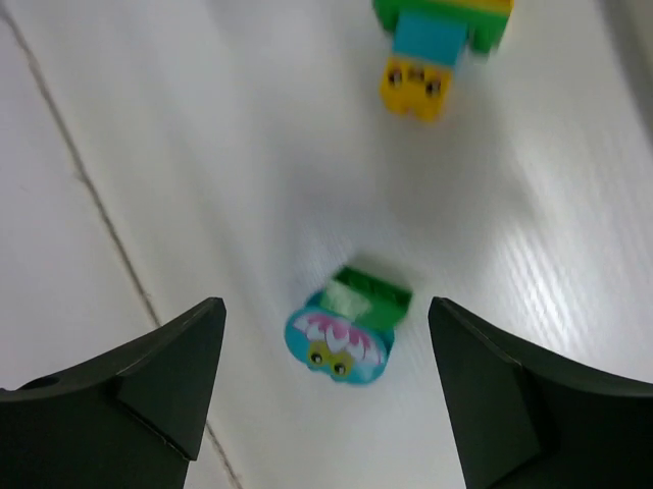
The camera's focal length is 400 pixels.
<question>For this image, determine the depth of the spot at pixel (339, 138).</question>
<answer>23.8 cm.</answer>
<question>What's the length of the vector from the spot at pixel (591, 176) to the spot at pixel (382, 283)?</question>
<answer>12.4 cm.</answer>
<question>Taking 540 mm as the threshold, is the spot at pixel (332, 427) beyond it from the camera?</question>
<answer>No.</answer>
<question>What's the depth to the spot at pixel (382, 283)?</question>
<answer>24.2 cm.</answer>
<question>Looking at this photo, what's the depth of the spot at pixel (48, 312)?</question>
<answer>33.7 cm.</answer>
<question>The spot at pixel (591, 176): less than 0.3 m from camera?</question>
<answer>Yes.</answer>
